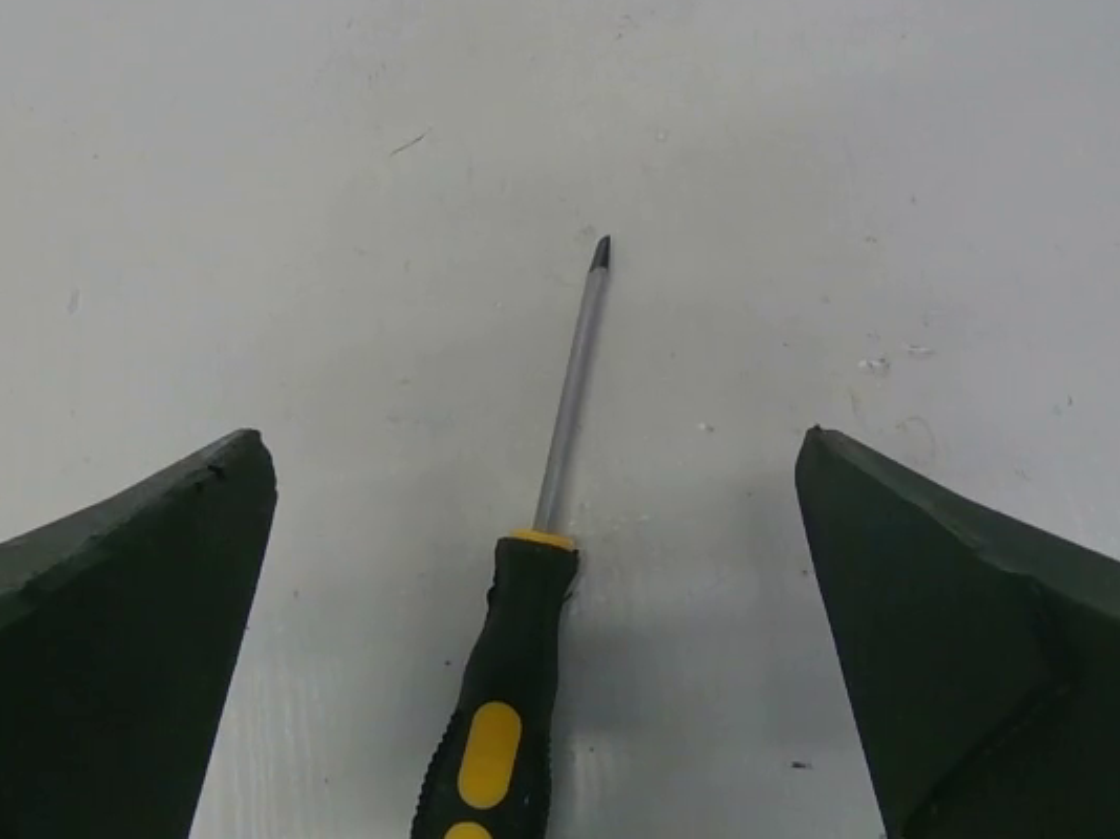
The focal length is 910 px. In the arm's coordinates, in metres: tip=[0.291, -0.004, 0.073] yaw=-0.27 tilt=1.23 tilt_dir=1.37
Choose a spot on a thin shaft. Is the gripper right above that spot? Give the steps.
Thin shaft: pixel (546, 519)
Spot straight below the gripper: (592, 509)
Offset right in the picture ~ -0.010 m
Offset up in the picture ~ -0.002 m
Picture right, in the arm's axes = (cos(yaw), sin(yaw)) = (cos(-0.27), sin(-0.27)) = (0.964, -0.267)
Picture up, in the arm's axes = (-sin(yaw), cos(yaw)) = (0.267, 0.964)
Move = offset right * picture right + offset up * picture up = -0.010 * (0.964, -0.267) + (-0.002) * (0.267, 0.964) = (-0.010, 0.001) m
Target = tip + move = (0.291, -0.004) + (-0.010, 0.001) = (0.281, -0.003) m
Length of the move = sqrt((-0.010)**2 + 0.001**2) = 0.010 m
Lined up (within 0.02 m)? 0.010 < 0.02, so yes
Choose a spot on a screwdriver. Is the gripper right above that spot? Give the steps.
Screwdriver: pixel (485, 791)
Spot straight below the gripper: (592, 509)
Offset right in the picture ~ -0.017 m
Offset up in the picture ~ -0.055 m
Picture right, in the arm's axes = (cos(yaw), sin(yaw)) = (cos(-0.27), sin(-0.27)) = (0.964, -0.267)
Picture up, in the arm's axes = (-sin(yaw), cos(yaw)) = (0.267, 0.964)
Move = offset right * picture right + offset up * picture up = -0.017 * (0.964, -0.267) + (-0.055) * (0.267, 0.964) = (-0.031, -0.048) m
Target = tip + move = (0.291, -0.004) + (-0.031, -0.048) = (0.260, -0.052) m
Length of the move = sqrt((-0.031)**2 + (-0.048)**2) = 0.057 m
Lined up (within 0.02 m)? 0.057 >= 0.02, so no
